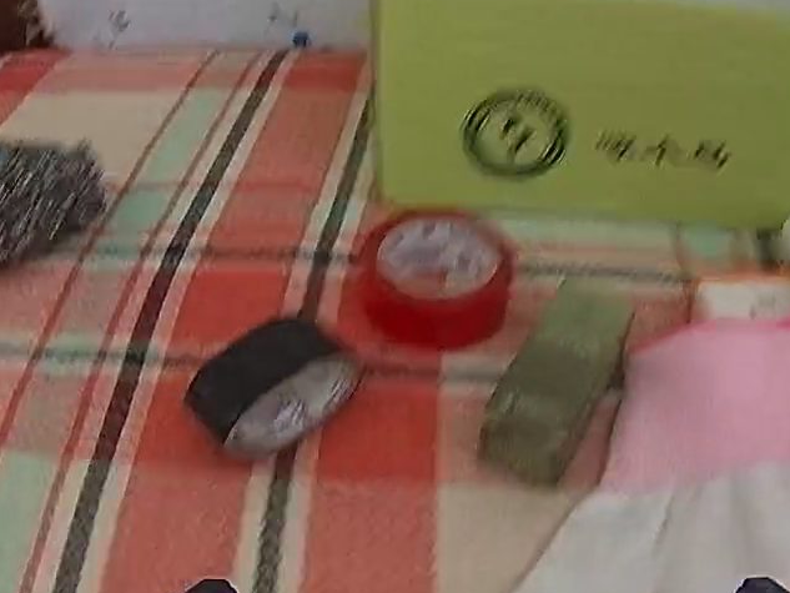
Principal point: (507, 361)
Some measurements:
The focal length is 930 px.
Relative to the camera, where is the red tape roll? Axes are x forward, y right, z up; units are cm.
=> (27.6, -1.4, 2.8)
